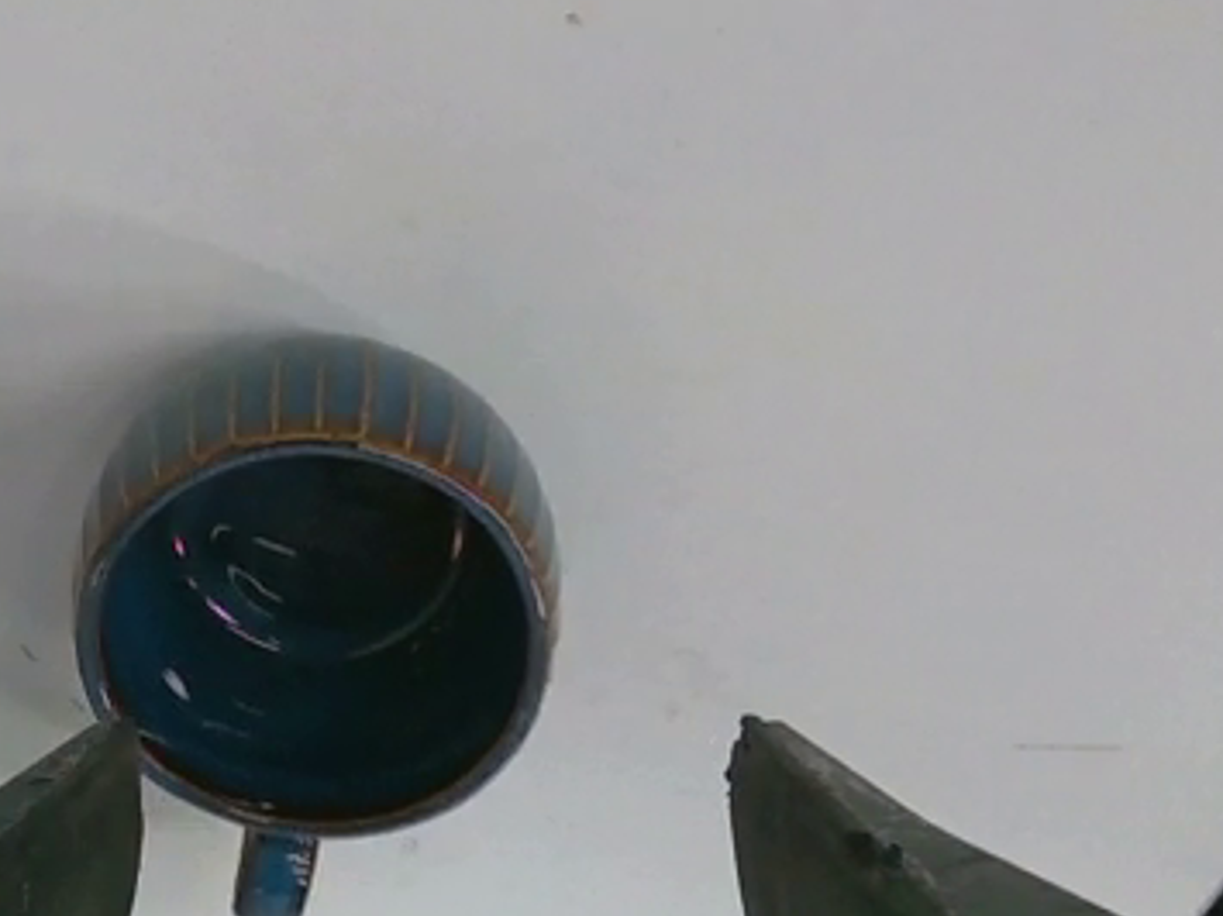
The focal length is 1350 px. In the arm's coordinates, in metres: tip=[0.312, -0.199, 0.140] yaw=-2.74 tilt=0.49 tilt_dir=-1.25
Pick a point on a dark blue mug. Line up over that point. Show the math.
Dark blue mug: pixel (315, 587)
Spot straight below the gripper: (414, 429)
Offset right in the image ≈ -0.020 m
Offset up in the image ≈ -0.032 m
Image right, in the arm's axes = (cos(yaw), sin(yaw)) = (cos(-2.74), sin(-2.74)) = (-0.920, -0.391)
Image up, in the arm's axes = (-sin(yaw), cos(yaw)) = (0.391, -0.920)
Move = offset right × image right + offset up × image up = -0.020 × (-0.920, -0.391) + (-0.032) × (0.391, -0.920) = (0.006, 0.037) m
Target = tip + move = (0.312, -0.199) + (0.006, 0.037) = (0.318, -0.162) m
Distance to move = √(0.006² + 0.037²) = 0.037 m
Lined up before the move (within 0.02 m)? 0.037 ≥ 0.02, so no
